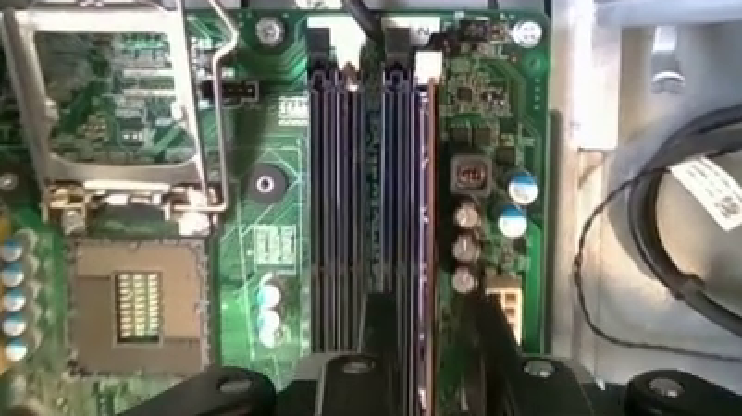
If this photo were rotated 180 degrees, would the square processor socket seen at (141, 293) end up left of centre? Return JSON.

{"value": "no"}

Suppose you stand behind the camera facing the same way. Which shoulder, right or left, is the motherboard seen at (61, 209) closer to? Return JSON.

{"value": "left"}

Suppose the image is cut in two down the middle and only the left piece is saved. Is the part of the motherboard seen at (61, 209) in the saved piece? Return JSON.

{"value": "yes"}

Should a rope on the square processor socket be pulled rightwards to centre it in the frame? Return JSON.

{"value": "yes"}

